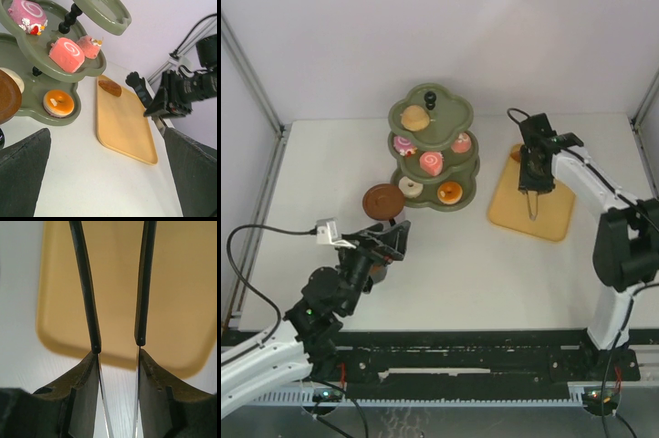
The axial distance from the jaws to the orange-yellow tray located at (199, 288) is 9.9 centimetres.
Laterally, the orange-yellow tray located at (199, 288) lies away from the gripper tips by 9.3 centimetres right.
